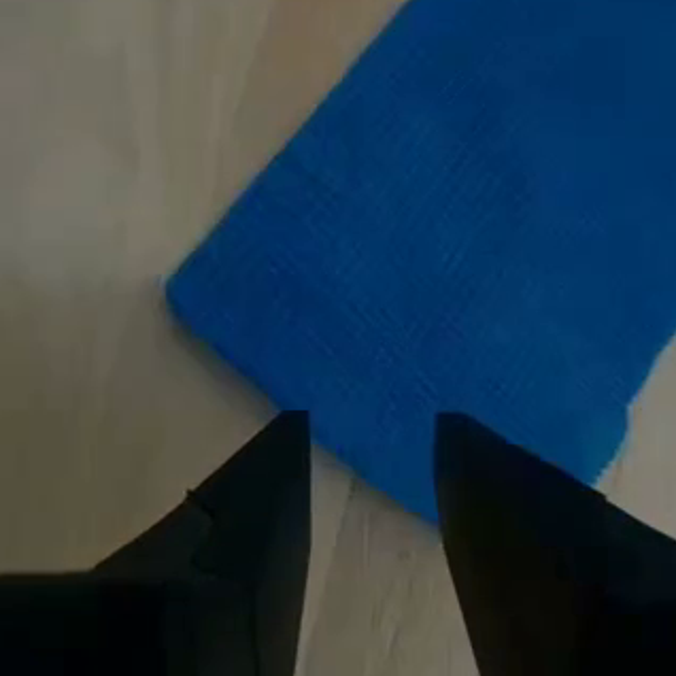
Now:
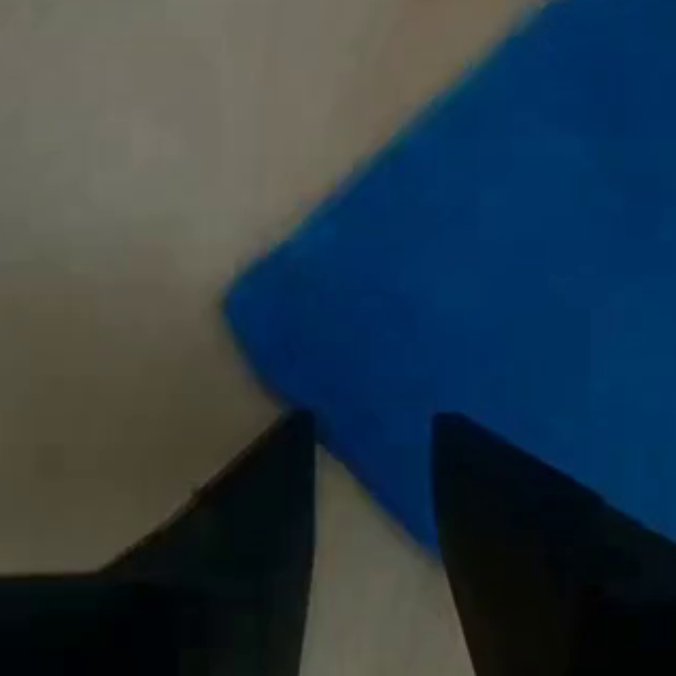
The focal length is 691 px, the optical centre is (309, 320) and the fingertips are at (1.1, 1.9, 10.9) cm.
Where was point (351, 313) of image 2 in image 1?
[277, 292]
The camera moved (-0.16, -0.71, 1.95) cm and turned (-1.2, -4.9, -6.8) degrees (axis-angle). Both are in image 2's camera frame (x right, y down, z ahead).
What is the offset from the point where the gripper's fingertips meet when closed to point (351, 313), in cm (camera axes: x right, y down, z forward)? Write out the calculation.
Match in image 1: (277, 292)
Lens distortion: small
With the camera's turn undone = (277, 292) rotated by (1.2, 4.9, 6.8) degrees = (340, 277)
Parallax in y = 277 - 313 = -36 px
Pixels from centre = 277 - 320 = -43 px
Depth = (focal length × move down - pixels from centre × move ahead) / parallax = (691 × (-0.71) - (-43) × 1.95) / (-36) = (-490.61 - (-83.85)) / (-36) = -406.76 / (-36) = 11.3 cm
Right of the camera = (x - centre x) × depth / focal length = (351 - 309) × 11.3 / 691 = 0.7 cm
Down from the camera = (y - centre y) × depth / focal length = (313 - 320) × 11.3 / 691 = -0.1 cm
From the fingertips = (right, down, depth) - fingertips = (0.7, -0.1, 11.3) - (1.1, 1.9, 10.9) = (-0.4, -2.0, 0.4) cm
Would the fingertips close on that exact spot? maybe
